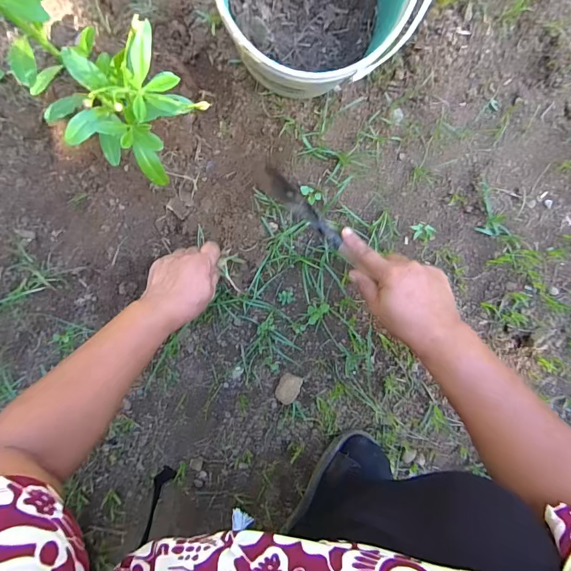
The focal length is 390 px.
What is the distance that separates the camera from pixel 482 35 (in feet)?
1.651

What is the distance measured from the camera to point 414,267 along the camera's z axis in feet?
1.323

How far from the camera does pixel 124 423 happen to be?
2.021 ft

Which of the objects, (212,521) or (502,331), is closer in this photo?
(502,331)

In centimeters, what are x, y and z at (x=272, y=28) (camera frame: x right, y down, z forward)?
(-1.5, -28.6, 43.8)

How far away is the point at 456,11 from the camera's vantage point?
1.602 ft

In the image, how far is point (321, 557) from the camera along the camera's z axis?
0.797ft

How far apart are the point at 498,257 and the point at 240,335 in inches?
15.02

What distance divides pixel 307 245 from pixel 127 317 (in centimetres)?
26.3

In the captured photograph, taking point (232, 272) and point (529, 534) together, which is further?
point (232, 272)

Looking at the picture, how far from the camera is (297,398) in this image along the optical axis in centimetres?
59.2

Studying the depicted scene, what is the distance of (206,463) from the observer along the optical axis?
61.1cm

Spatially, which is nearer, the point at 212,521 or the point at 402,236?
the point at 402,236

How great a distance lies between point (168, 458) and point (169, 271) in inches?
12.63

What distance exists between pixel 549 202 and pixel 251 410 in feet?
1.697

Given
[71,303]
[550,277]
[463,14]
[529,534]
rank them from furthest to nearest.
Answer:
1. [71,303]
2. [550,277]
3. [463,14]
4. [529,534]

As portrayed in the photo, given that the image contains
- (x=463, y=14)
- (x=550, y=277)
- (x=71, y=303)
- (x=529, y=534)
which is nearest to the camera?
(x=529, y=534)

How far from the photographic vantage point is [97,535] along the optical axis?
64.2 cm

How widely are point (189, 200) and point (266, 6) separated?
9.90 inches

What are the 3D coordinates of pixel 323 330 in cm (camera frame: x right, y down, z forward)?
(5.6, 6.6, 57.6)

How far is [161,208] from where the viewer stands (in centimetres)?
56.4

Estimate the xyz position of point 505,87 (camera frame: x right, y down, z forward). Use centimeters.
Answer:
(29.4, -26.4, 52.5)

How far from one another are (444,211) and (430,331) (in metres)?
0.239
